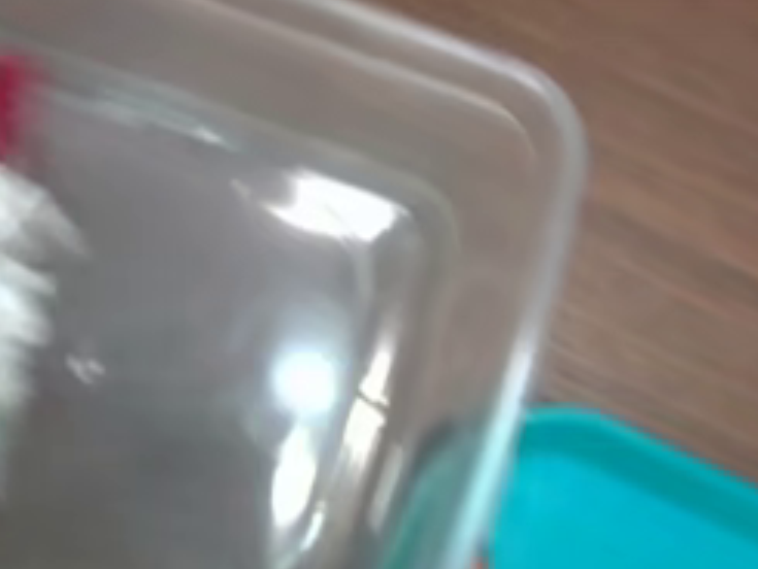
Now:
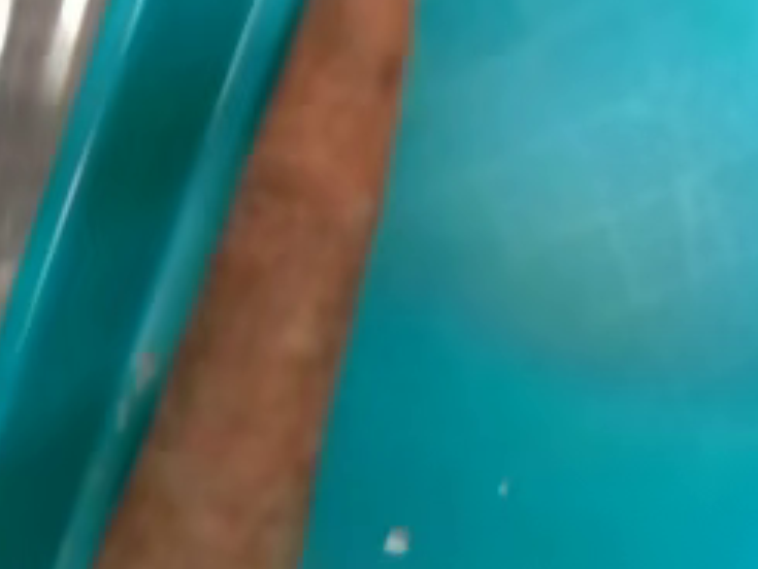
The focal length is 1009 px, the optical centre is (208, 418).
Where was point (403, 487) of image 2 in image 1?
out of view
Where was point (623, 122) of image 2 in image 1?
out of view
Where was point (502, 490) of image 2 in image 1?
out of view
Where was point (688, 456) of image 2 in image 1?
out of view
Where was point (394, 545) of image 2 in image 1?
out of view
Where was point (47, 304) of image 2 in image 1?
out of view
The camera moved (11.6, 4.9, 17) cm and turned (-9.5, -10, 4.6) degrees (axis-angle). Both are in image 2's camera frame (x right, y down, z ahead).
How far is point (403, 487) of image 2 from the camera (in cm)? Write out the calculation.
In image 1: out of view, so can't triangulate
Estimated depth ≈ 14.8 cm
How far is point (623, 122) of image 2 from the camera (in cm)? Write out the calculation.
In image 1: out of view, so can't triangulate
Estimated depth ≈ 13.5 cm
